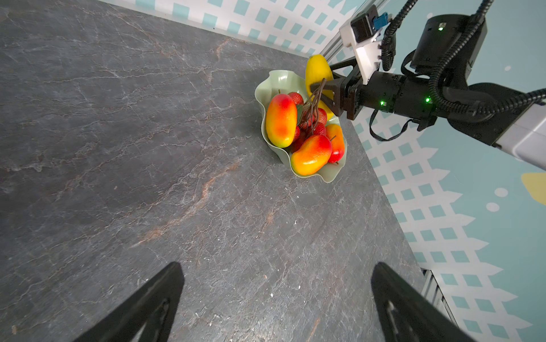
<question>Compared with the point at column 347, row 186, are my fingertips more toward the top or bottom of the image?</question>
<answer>bottom</answer>
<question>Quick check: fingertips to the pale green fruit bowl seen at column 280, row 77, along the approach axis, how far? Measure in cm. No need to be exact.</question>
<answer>36</answer>
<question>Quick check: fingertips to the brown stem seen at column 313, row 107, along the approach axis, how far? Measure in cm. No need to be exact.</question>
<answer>28</answer>
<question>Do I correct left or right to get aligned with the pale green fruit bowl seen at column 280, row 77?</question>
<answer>right</answer>
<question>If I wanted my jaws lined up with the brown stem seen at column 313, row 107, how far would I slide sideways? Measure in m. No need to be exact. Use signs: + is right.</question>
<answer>0.07</answer>
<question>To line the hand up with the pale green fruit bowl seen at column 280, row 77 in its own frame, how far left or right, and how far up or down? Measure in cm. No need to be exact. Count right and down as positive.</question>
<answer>[1, -6]</answer>
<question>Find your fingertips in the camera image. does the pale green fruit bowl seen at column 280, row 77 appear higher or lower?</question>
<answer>higher</answer>
